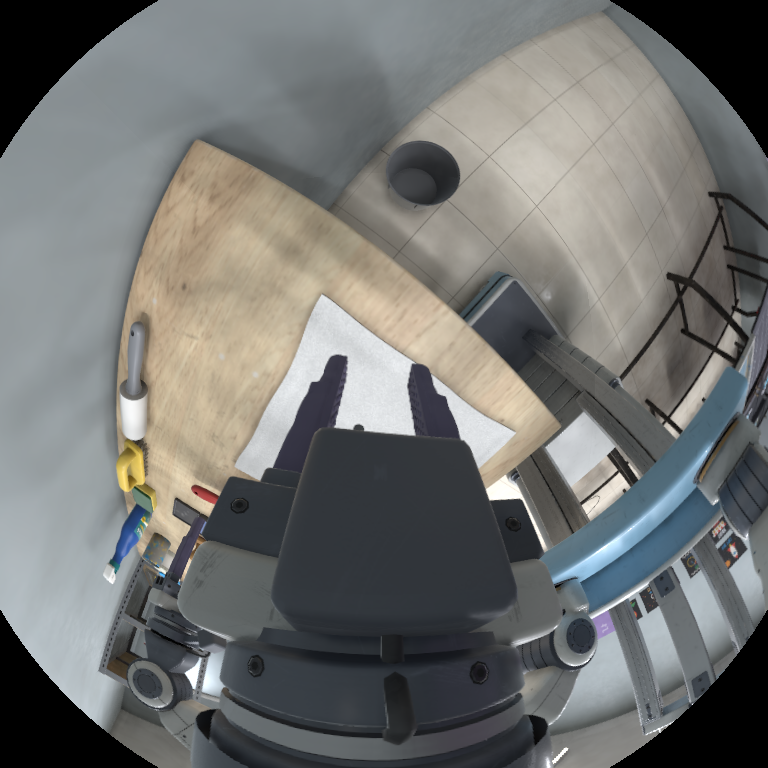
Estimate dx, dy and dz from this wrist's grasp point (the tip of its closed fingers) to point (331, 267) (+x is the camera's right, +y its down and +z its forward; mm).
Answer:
(-51, -113, 88)

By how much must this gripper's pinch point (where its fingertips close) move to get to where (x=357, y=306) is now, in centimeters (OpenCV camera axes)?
(-2.5, -7.5, 10.9)

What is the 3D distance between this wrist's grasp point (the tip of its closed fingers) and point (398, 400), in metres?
0.165

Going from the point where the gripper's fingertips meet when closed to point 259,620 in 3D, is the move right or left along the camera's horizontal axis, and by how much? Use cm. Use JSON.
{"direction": "left", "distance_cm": 1.8}

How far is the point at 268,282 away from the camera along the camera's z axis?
0.855ft

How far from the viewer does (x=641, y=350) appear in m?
1.132

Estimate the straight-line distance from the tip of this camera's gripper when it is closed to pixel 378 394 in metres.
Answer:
0.158

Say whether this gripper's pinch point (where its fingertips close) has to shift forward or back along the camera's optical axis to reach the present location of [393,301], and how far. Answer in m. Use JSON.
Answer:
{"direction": "forward", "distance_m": 0.107}

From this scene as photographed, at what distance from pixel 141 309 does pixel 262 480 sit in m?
0.386

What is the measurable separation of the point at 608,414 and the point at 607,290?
3.483ft

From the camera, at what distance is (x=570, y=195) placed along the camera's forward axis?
84.5 centimetres

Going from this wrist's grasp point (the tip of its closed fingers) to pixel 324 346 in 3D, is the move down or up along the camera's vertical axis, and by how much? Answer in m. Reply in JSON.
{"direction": "up", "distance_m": 0.034}

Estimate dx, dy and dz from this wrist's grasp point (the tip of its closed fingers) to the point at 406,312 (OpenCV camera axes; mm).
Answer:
(28, -69, 113)

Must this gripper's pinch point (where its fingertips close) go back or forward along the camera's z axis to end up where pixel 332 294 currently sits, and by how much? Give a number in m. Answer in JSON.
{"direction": "forward", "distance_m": 0.102}

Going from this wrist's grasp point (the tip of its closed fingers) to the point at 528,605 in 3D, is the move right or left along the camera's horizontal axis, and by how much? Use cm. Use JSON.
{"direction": "right", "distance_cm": 3.3}

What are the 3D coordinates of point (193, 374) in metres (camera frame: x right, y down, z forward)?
(-0.267, -0.013, 0.311)

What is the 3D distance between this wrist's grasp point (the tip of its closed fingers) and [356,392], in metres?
0.159

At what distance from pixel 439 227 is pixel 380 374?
0.952m

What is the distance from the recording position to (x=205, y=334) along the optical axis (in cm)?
28.5

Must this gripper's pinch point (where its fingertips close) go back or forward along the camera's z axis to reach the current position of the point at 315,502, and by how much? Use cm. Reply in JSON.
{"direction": "back", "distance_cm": 13.4}
